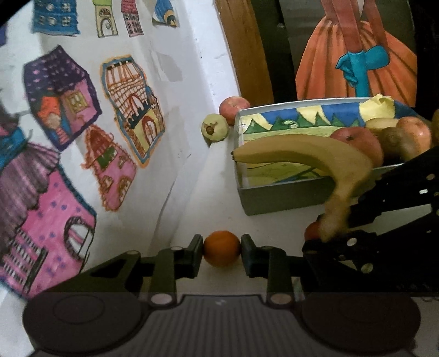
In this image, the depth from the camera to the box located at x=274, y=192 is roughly 188 millimetres.
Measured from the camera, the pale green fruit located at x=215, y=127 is 351 millimetres away.
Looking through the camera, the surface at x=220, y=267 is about 169 millimetres away.
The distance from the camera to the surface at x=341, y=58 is 500 millimetres.
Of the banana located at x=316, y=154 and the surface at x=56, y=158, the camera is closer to the surface at x=56, y=158.
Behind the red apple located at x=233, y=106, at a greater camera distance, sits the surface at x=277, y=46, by 129 millimetres.
